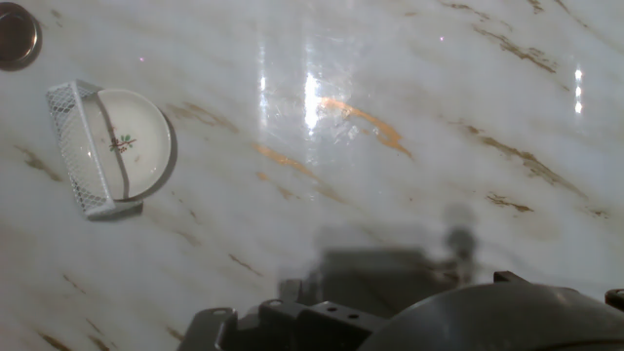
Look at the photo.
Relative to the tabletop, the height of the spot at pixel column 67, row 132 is 1.5 in.
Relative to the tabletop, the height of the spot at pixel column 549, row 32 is 0.0 in.
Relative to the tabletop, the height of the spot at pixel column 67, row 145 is 1.4 in.
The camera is 16.8 in above the tabletop.
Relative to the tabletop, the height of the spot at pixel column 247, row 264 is 0.0 in.
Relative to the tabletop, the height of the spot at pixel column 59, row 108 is 1.8 in.
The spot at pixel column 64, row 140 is 1.4 in above the tabletop.
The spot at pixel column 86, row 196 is 1.8 in above the tabletop.
